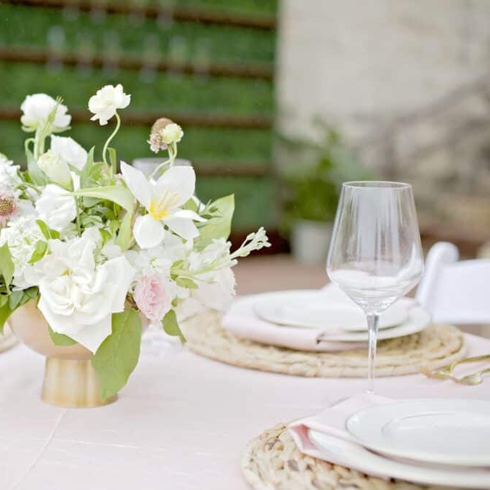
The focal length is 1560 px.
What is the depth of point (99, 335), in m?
1.603
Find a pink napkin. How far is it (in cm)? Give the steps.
Pixel: (281, 333)
Edge pixels: (223, 322), (358, 347)
Apparent size = √((358 - 223)² + (347 - 322)²) = 137 px
True size ≈ 16.9 cm
Distance from the camera = focal length · true size / apparent size = 1560 · 16.9 / 137 = 192.4 cm
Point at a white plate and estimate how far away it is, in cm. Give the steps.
Pixel: (351, 336)
Edge pixels: (231, 310), (430, 324)
Apparent size = √((430 - 231)² + (324 - 310)²) = 199 px
True size ≈ 25.1 cm
Distance from the camera = focal length · true size / apparent size = 1560 · 25.1 / 199 = 196.8 cm
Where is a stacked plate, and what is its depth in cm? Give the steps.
Pixel: (332, 314)
Edge pixels: (233, 305), (429, 324)
Apparent size = √((429 - 233)² + (324 - 305)²) = 197 px
True size ≈ 25.5 cm
Distance from the camera = focal length · true size / apparent size = 1560 · 25.5 / 197 = 201.9 cm
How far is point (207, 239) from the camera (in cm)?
172.6
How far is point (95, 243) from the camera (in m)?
1.624
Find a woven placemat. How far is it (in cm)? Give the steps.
Pixel: (324, 362)
Edge pixels: (188, 345), (463, 355)
Apparent size = √((463 - 188)² + (355 - 345)²) = 275 px
True size ≈ 33.8 cm
Distance from the camera = focal length · true size / apparent size = 1560 · 33.8 / 275 = 191.7 cm
